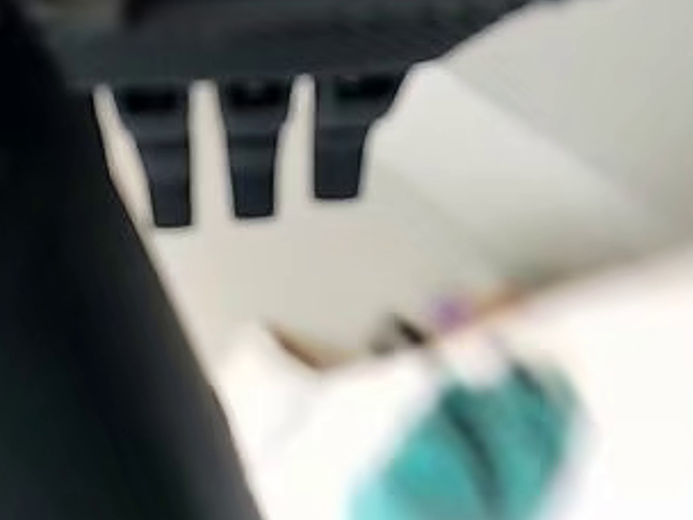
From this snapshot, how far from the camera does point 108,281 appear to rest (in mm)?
60

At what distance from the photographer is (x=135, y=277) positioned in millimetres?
64

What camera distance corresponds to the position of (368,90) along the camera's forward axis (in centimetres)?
11.9

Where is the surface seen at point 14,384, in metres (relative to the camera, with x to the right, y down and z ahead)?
(-0.028, 0.011, 0.056)

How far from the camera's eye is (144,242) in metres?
0.068

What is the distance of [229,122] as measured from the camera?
0.132m

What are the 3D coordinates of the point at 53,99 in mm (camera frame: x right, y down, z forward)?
(-25, -14, 54)

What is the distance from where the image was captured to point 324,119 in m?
0.128

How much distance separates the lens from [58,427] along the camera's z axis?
0.060 metres

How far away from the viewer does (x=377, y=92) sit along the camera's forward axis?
120 mm

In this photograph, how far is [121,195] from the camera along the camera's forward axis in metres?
0.064

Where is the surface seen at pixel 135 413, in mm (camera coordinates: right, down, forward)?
(-20, 15, 65)
